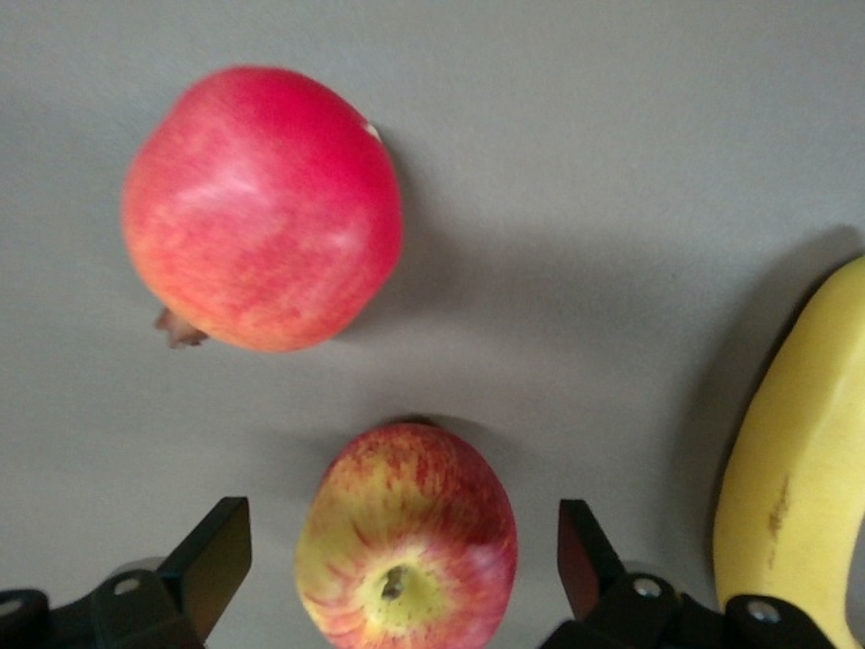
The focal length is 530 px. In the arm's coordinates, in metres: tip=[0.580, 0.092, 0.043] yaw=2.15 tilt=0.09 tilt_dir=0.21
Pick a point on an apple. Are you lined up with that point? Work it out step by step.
Apple: at (407, 553)
Where the gripper would land: (404, 528)
Error right in the image ≈ 0.002 m
Error up in the image ≈ 0.000 m
Image right, in the arm's axes = (cos(yaw), sin(yaw)) = (cos(2.15), sin(2.15)) = (-0.547, 0.837)
Image up, in the arm's axes = (-sin(yaw), cos(yaw)) = (-0.837, -0.547)
Move = error right * image right + error up * image up = 0.002 * (-0.547, 0.837) + 0.000 * (-0.837, -0.547) = (-0.001, 0.002) m
Goal = tip + move = (0.580, 0.092) + (-0.001, 0.002) = (0.579, 0.094) m
Distance to move = sqrt((-0.001)^2 + 0.002^2) = 0.002 m
Lined up (within 0.02 m)? 0.002 < 0.02, so yes
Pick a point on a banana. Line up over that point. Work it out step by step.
Banana: at (791, 500)
Where the gripper would land: (404, 528)
Error right in the image ≈ 0.127 m
Error up in the image ≈ 0.002 m
Image right, in the arm's axes = (cos(yaw), sin(yaw)) = (cos(2.15), sin(2.15)) = (-0.547, 0.837)
Image up, in the arm's axes = (-sin(yaw), cos(yaw)) = (-0.837, -0.547)
Move = error right * image right + error up * image up = 0.127 * (-0.547, 0.837) + 0.002 * (-0.837, -0.547) = (-0.071, 0.105) m
Goal = tip + move = (0.580, 0.092) + (-0.071, 0.105) = (0.509, 0.197) m
Distance to move = sqrt((-0.071)^2 + 0.105^2) = 0.127 m
Lined up before the move (within 0.02 m)? 0.127 >= 0.02, so no
